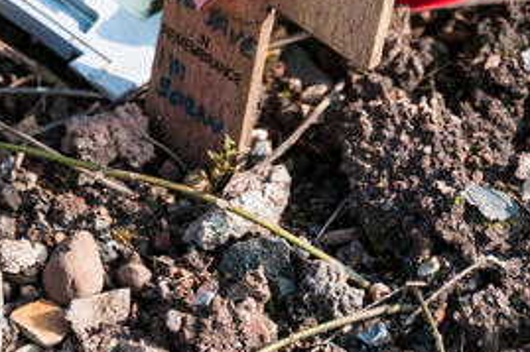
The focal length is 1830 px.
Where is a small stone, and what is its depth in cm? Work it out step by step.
Position in the image: (251, 199)
Endpoints: (196, 242), (288, 174)
Apparent span = sqrt((288 - 196)^2 + (242 - 174)^2) = 114 px
Real span ≈ 2.3 cm
Depth = focal length * real span / apparent span = 1830 * 2.3 / 114 = 36.9 cm
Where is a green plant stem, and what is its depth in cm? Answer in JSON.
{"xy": [178, 191], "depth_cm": 36.9}
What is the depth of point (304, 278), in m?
0.351
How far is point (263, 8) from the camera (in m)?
0.356
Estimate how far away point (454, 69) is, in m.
0.397
